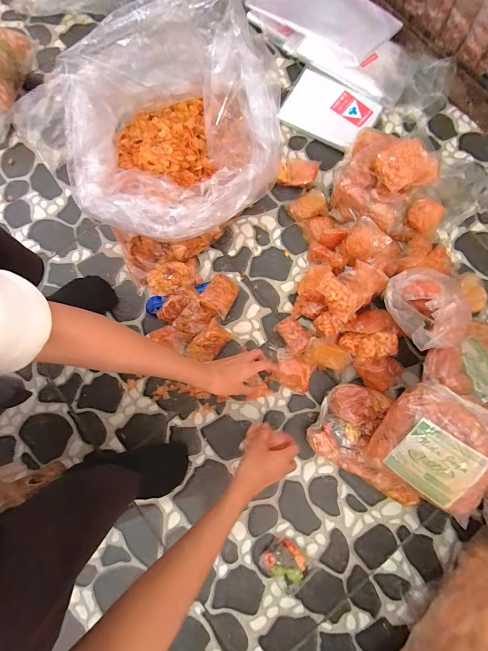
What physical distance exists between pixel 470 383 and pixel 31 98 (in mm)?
924

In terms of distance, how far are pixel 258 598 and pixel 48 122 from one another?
921 mm

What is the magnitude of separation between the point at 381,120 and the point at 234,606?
0.922 metres

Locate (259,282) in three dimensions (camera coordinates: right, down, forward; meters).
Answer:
(0.030, -0.083, 0.586)

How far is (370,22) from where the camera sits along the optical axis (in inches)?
22.73

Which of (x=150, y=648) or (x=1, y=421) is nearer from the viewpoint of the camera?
(x=150, y=648)

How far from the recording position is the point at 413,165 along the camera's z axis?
457mm

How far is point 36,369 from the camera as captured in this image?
54.4 cm

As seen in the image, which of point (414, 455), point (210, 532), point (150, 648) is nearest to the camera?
point (150, 648)

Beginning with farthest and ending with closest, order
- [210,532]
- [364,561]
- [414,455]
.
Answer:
1. [364,561]
2. [414,455]
3. [210,532]

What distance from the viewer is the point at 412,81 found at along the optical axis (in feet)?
1.984

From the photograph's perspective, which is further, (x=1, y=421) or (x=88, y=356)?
(x=1, y=421)

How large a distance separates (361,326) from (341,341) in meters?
0.045

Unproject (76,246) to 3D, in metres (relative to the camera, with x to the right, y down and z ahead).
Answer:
(-0.333, -0.158, 0.595)

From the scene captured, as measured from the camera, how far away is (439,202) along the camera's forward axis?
551 millimetres

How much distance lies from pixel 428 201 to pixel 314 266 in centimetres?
22.1

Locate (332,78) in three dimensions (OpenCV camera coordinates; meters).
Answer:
(0.174, -0.490, 0.597)

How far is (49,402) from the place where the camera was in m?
0.542

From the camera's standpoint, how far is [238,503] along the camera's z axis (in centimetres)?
36.3

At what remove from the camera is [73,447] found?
0.531 metres

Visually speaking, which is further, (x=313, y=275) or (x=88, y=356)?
(x=313, y=275)

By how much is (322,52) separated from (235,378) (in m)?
0.644

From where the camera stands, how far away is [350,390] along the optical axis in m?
0.504
